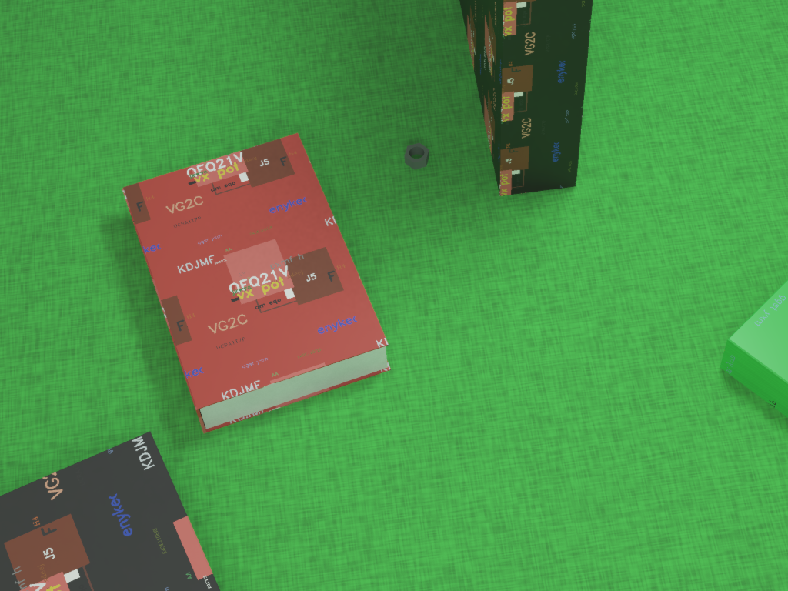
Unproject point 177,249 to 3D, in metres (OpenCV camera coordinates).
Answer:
(-0.145, -0.031, 1.000)

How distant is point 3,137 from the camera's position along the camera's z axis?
1103mm

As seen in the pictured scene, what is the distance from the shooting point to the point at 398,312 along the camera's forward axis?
3.291 ft

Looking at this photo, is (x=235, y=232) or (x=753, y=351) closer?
(x=753, y=351)

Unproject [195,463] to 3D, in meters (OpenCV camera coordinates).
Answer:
(-0.126, 0.107, 0.948)

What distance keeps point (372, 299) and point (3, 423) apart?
0.255 meters

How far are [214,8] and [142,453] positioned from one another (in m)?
0.407

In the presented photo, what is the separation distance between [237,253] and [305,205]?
58mm

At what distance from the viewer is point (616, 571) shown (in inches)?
35.23

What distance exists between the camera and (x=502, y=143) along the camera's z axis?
1002mm

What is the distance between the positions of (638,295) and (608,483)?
0.142m

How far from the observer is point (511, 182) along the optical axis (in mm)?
1040

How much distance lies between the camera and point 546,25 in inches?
35.88

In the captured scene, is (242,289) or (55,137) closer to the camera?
(242,289)

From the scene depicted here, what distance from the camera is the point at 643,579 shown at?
89.1cm

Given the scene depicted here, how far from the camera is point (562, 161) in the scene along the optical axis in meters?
1.027

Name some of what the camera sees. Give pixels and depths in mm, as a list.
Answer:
- nut (415,151): 1073 mm

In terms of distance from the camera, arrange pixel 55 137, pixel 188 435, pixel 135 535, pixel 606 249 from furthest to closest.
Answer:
1. pixel 55 137
2. pixel 606 249
3. pixel 188 435
4. pixel 135 535
